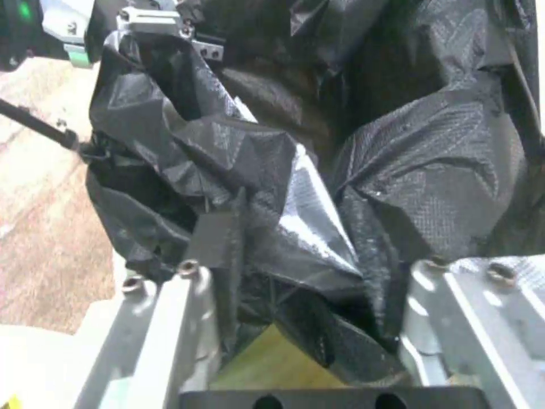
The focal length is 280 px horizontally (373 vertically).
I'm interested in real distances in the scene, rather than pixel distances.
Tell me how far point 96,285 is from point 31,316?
13.4 centimetres

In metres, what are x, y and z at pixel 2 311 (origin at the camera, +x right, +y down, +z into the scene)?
(-0.571, 0.169, 0.575)

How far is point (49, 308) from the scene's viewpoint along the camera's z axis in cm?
56.5

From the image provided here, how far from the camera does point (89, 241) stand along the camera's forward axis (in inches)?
24.60

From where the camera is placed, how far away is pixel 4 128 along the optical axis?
832 millimetres

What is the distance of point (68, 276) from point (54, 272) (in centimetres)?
4.0

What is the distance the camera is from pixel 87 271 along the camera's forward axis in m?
0.592

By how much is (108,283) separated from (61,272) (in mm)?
123

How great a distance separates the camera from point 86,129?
788mm

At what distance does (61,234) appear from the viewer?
2.104ft

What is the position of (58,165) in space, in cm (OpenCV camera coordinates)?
(-58.4, -8.0, 74.0)

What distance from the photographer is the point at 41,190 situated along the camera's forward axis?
70.7 cm

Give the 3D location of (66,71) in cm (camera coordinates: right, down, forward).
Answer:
(-70.6, -33.7, 92.6)

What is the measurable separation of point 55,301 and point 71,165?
0.296 meters

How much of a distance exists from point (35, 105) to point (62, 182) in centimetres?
32.2

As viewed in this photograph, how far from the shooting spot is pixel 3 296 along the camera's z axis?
1.936ft

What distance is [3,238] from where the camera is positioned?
0.655 meters
